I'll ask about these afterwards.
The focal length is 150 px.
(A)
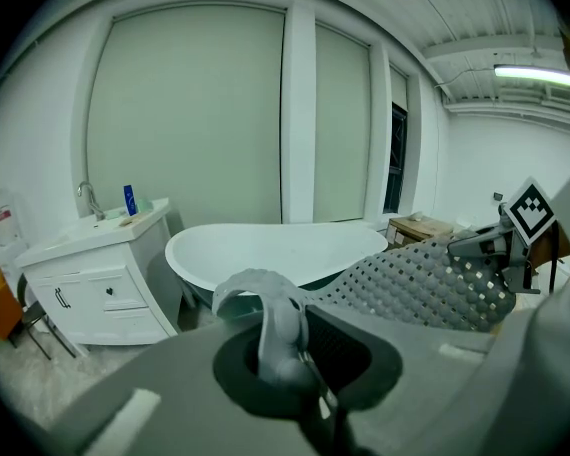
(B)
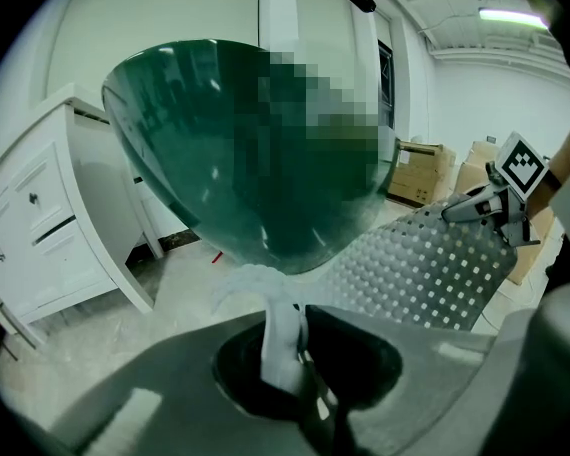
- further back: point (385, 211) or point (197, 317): Point (385, 211)
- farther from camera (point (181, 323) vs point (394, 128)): Point (394, 128)
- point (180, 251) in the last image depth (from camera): 655 mm
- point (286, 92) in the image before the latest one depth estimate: 841 mm
